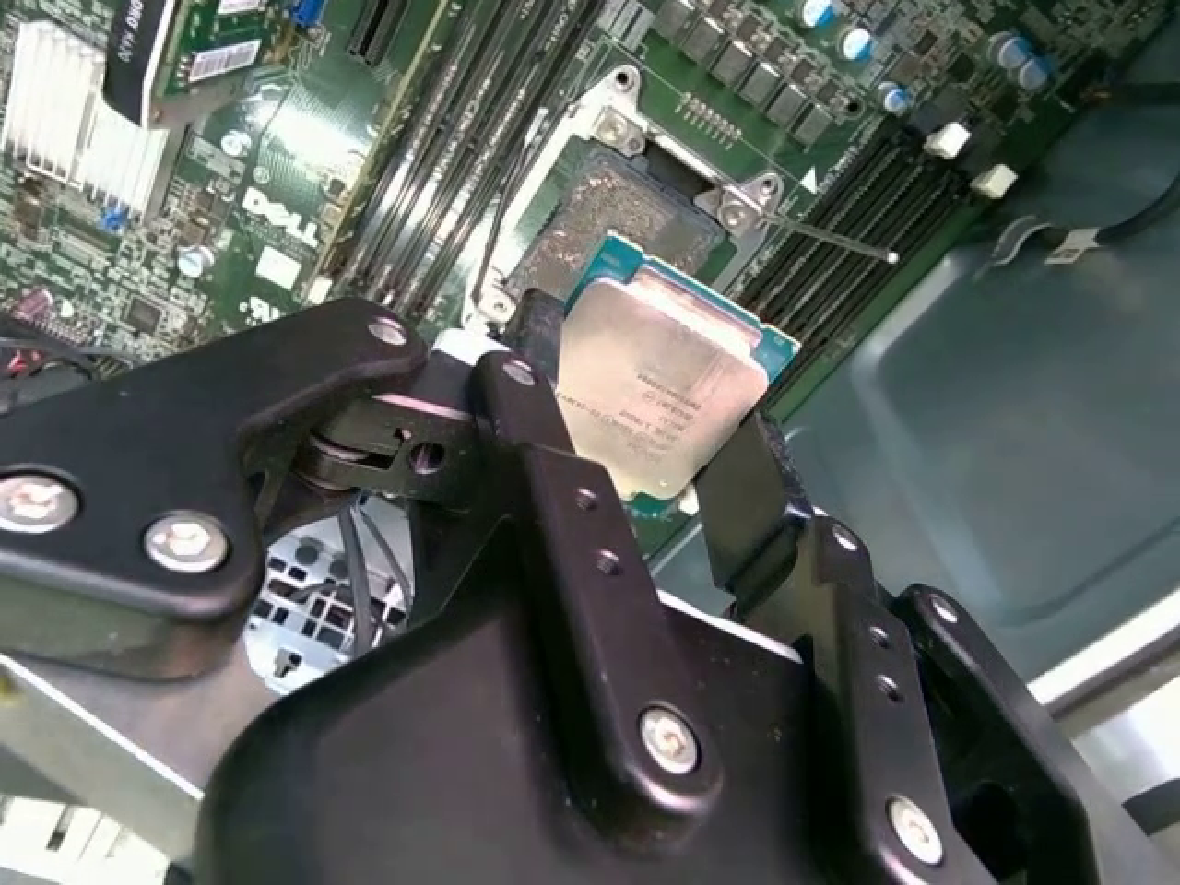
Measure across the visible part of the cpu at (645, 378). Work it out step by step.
True size ~ 4.2 cm
Endpoints: (561, 328), (733, 432)
Size in pixels = sqrt((733 - 561)**2 + (432 - 328)**2) = 201 px
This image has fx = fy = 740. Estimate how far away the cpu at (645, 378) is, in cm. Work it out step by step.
Distance = focal length * true size / size in pixels = 740 * 4.2 / 201 = 15.5 cm
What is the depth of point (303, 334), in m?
0.094
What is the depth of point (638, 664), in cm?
6.7
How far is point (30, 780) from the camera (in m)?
0.063
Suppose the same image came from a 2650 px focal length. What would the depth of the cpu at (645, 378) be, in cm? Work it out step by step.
Distance = focal length * true size / size in pixels = 2650 * 4.2 / 201 = 55.4 cm
